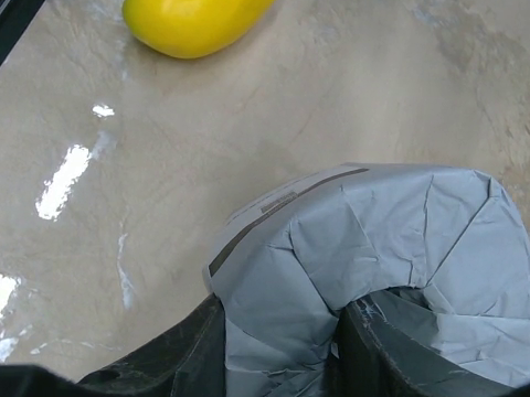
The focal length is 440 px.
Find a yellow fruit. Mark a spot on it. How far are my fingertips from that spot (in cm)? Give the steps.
Where the fingertips would meet: pixel (287, 296), depth ≈ 14.9 cm
Yellow fruit: pixel (188, 15), depth ≈ 25.9 cm
Ahead = object depth - fingertip depth = 25.9 - 14.9 = 11.0 cm
Right of the fingertips ≈ -6.1 cm
Down from the fingertips ≈ -15.5 cm
Distance = √(ahead² + right² + down²) = √(11.0² + (-6.1)² + (-15.5)²) = 20.0 cm
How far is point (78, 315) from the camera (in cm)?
24.6
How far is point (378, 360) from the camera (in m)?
0.08
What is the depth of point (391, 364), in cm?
8.0
